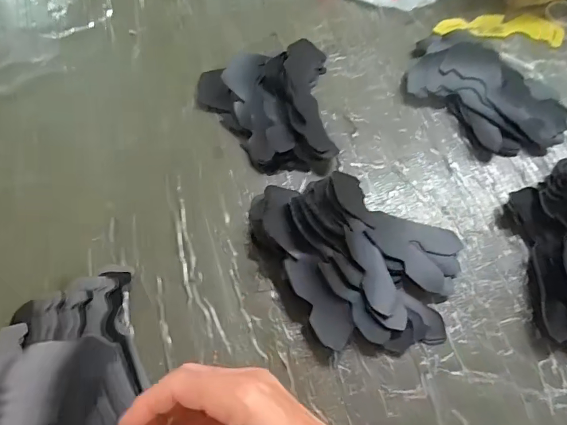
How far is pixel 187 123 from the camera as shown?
0.489m

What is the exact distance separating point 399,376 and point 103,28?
533mm

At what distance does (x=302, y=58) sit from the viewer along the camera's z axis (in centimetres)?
52.0

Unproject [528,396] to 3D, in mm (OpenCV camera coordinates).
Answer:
(195, 147, 370)

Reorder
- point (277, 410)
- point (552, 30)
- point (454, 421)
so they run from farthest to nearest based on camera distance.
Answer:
point (552, 30) > point (454, 421) > point (277, 410)

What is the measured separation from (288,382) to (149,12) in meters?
0.487

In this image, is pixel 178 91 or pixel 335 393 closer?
pixel 335 393

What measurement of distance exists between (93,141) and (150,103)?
0.079 meters

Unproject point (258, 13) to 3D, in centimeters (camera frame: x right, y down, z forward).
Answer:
(-3.3, -25.8, 57.2)

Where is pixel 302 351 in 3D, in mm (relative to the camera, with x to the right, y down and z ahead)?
(16, 120, 383)

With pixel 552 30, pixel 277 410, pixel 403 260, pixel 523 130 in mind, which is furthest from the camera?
pixel 552 30

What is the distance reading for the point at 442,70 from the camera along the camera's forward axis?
19.49 inches

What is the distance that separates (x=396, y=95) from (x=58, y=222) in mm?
389

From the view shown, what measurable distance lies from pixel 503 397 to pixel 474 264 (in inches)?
4.48

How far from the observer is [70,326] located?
36.6 cm

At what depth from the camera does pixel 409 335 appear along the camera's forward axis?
38.3 centimetres

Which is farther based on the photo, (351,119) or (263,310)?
(351,119)

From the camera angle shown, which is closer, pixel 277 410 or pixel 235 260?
pixel 277 410

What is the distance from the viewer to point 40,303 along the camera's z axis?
368 millimetres

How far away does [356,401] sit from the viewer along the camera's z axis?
0.365 meters

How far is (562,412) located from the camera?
1.190 feet

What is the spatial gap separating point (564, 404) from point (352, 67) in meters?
0.389

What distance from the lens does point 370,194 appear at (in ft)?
1.494
